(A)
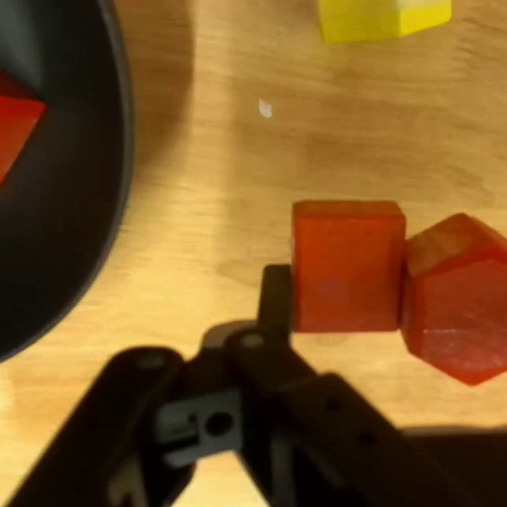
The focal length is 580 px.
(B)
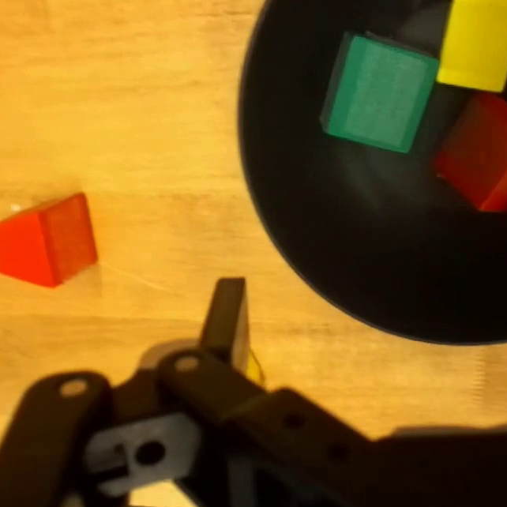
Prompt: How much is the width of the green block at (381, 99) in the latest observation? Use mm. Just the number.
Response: 41

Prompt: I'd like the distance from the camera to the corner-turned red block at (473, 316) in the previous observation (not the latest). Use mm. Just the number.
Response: 143

